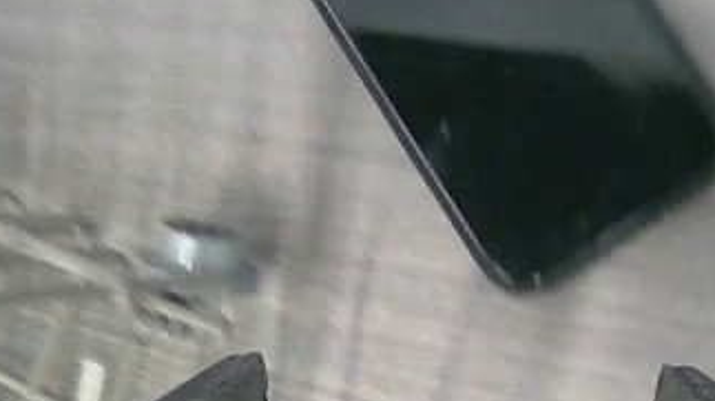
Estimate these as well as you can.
remaining TCP advance to the phone at (525,69) in mm? Return JSON. Answer: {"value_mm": 104}
Is the gripper's aim off the phone at (525,69) by no more than 40 mm? Return JSON. Answer: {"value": true}
